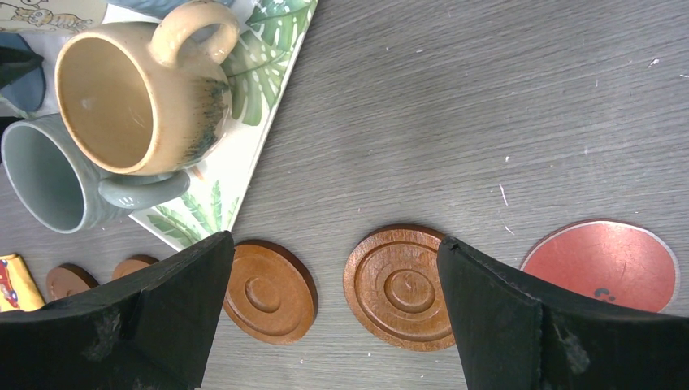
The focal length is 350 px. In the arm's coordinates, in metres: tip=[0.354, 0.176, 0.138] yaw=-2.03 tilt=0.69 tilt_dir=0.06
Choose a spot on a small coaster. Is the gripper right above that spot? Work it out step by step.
Small coaster: pixel (604, 259)
Going straight down, the gripper lands at: (399, 178)
Offset right in the picture ≈ 0.137 m
Offset up in the picture ≈ -0.044 m
Picture right, in the arm's axes = (cos(yaw), sin(yaw)) = (cos(-2.03), sin(-2.03)) = (-0.443, -0.896)
Picture up, in the arm's axes = (-sin(yaw), cos(yaw)) = (0.896, -0.443)
Move = offset right · picture right + offset up · picture up = 0.137 · (-0.443, -0.896) + (-0.044) · (0.896, -0.443) = (-0.100, -0.103) m
New position = tip + move = (0.354, 0.176) + (-0.100, -0.103) = (0.254, 0.073) m
Distance to move = √((-0.100)² + (-0.103)²) = 0.144 m
Lined up (within 0.02 m)? 0.144 ≥ 0.02, so no
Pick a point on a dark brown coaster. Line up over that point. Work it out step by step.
Dark brown coaster: pixel (135, 260)
Going straight down, the gripper lands at: (399, 178)
Offset right in the picture ≈ -0.293 m
Offset up in the picture ≈ -0.117 m
Picture right, in the arm's axes = (cos(yaw), sin(yaw)) = (cos(-2.03), sin(-2.03)) = (-0.443, -0.896)
Picture up, in the arm's axes = (-sin(yaw), cos(yaw)) = (0.896, -0.443)
Move = offset right · picture right + offset up · picture up = -0.293 · (-0.443, -0.896) + (-0.117) · (0.896, -0.443) = (0.025, 0.314) m
New position = tip + move = (0.354, 0.176) + (0.025, 0.314) = (0.379, 0.490) m
Distance to move = √(0.025² + 0.314²) = 0.315 m
Lined up to begin with (within 0.02 m)? 0.315 ≥ 0.02, so no
